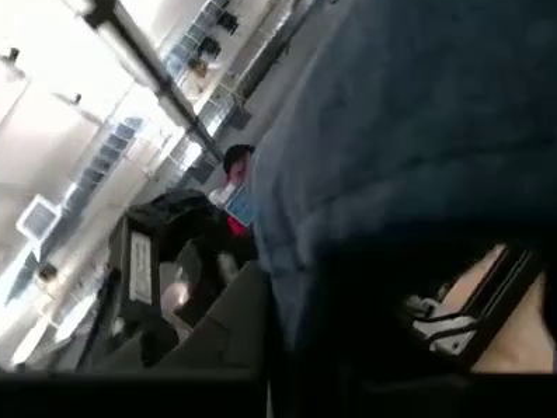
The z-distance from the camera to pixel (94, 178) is 13.3 ft.
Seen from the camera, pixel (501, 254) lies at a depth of 2.2 ft.
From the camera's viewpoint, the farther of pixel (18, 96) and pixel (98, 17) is pixel (18, 96).
